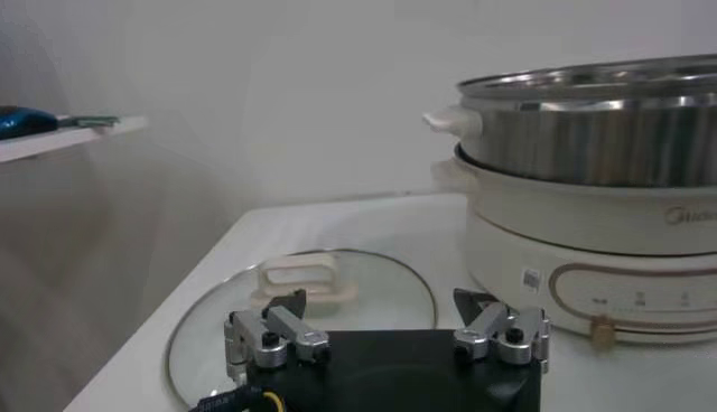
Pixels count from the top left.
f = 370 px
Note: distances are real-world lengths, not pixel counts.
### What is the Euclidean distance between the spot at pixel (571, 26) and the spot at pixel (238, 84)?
59.0 cm

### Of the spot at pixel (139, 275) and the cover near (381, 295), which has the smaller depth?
The cover near (381, 295)

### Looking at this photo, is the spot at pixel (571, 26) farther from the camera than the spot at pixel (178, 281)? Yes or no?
No

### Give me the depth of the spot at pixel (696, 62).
40.4 cm

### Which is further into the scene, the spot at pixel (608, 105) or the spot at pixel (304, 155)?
The spot at pixel (304, 155)

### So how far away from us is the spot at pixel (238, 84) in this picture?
67.6 cm

